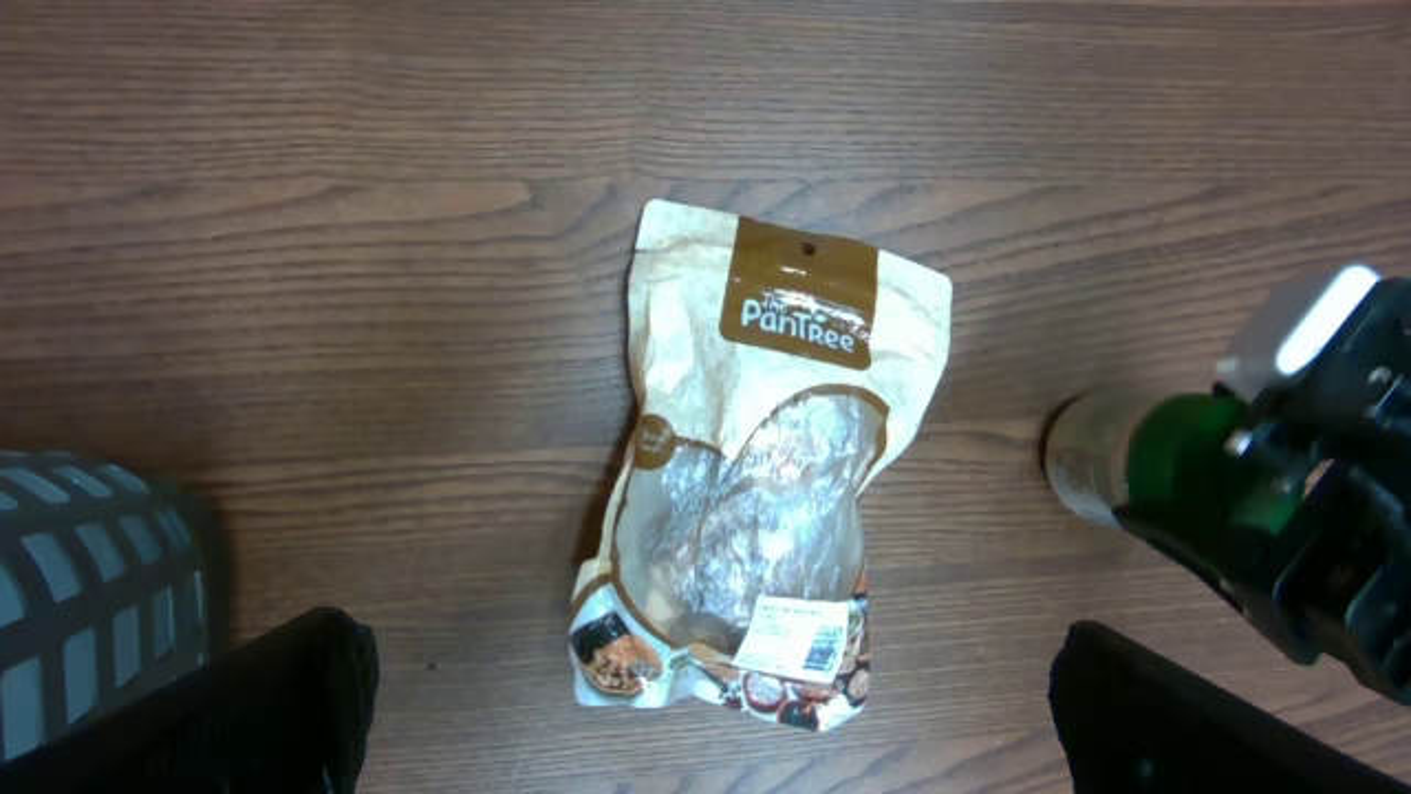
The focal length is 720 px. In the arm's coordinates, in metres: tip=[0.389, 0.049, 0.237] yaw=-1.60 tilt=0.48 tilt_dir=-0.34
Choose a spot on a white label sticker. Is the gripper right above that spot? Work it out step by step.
White label sticker: pixel (796, 638)
Going straight down, the gripper lands at: (629, 475)
Error right in the picture ≈ 0.073 m
Error up in the picture ≈ -0.072 m
Picture right, in the arm's axes = (cos(yaw), sin(yaw)) = (cos(-1.60), sin(-1.60)) = (-0.029, -1.000)
Picture up, in the arm's axes = (-sin(yaw), cos(yaw)) = (1.000, -0.029)
Move = error right * picture right + error up * picture up = 0.073 * (-0.029, -1.000) + (-0.072) * (1.000, -0.029) = (-0.074, -0.071) m
Goal = tip + move = (0.389, 0.049) + (-0.074, -0.071) = (0.315, -0.022) m
Distance to move = sqrt((-0.074)^2 + (-0.071)^2) = 0.103 m
Lined up (within 0.02 m)? 0.103 >= 0.02, so no
